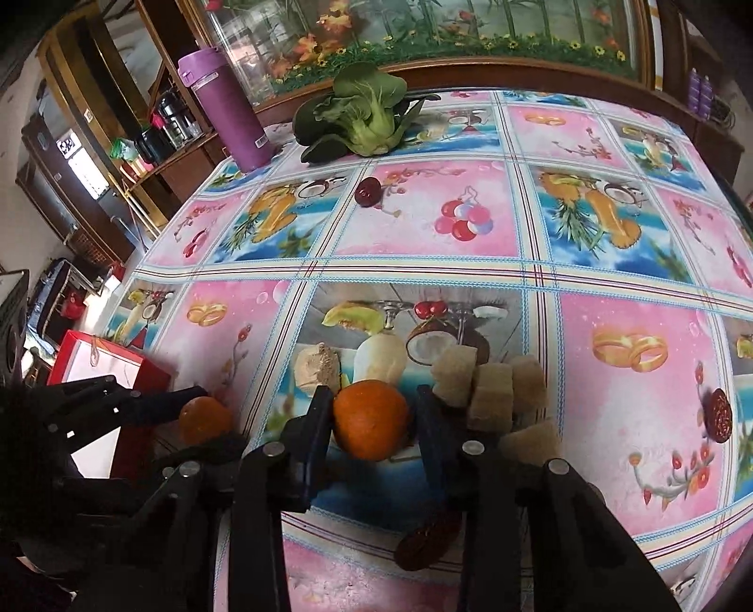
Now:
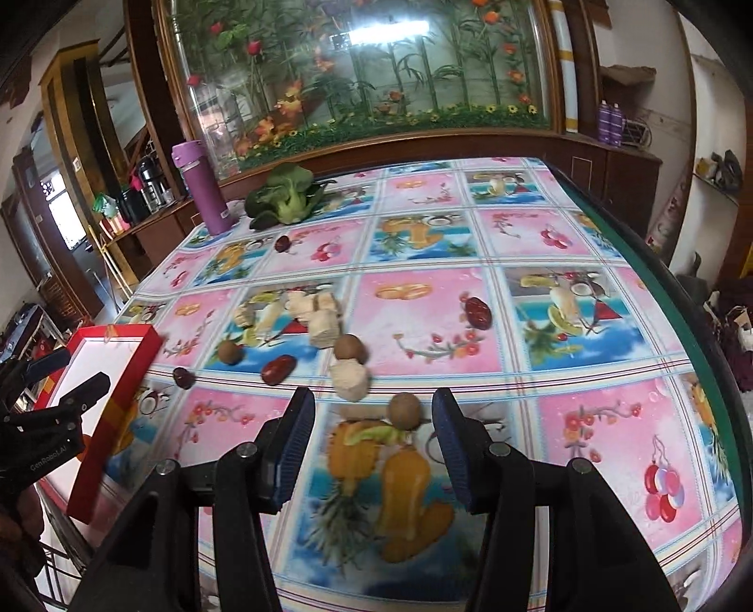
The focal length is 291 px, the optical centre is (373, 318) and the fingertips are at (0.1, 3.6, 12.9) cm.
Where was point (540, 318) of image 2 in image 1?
[751, 418]
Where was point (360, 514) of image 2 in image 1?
out of view
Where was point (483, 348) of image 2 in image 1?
[711, 473]
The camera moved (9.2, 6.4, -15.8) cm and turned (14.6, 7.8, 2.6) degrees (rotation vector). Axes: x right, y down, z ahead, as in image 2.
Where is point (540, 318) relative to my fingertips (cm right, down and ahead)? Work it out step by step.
Match in image 1: (751, 418)
Lens distortion: too large to triangulate
Estimated depth ≈ 21.4 cm
Right of the camera ≈ 14.0 cm
Down from the camera ≈ 0.0 cm
From the fingertips = (right, down, depth) − fingertips = (14.0, 0.0, 21.4) − (0.1, 3.6, 12.9) = (13.9, -3.6, 8.5) cm
Between the fingers? no
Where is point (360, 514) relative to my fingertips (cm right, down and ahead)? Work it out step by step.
Match in image 1: out of view, so can't triangulate
Estimated depth ≈ 13.7 cm
Right of the camera ≈ -0.7 cm
Down from the camera ≈ 11.1 cm
From the fingertips = (right, down, depth) − fingertips = (-0.7, 11.1, 13.7) − (0.1, 3.6, 12.9) = (-0.8, 7.5, 0.8) cm
Between the fingers? no
